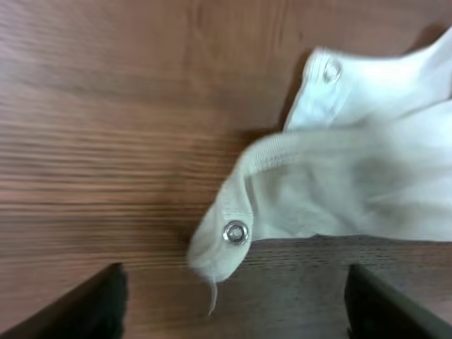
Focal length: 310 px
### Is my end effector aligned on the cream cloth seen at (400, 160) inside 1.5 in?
No.

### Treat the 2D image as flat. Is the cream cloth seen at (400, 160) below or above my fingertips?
Above.

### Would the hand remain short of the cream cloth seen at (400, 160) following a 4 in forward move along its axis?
No.

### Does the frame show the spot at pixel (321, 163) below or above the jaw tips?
Above.

